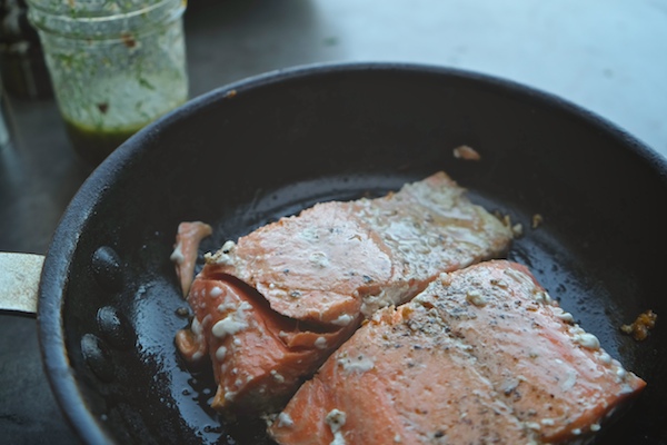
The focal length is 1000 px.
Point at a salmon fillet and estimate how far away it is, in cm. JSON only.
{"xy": [324, 283], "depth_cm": 38.3}
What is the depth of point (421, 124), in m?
0.475
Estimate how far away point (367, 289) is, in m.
0.385
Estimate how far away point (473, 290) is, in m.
0.377
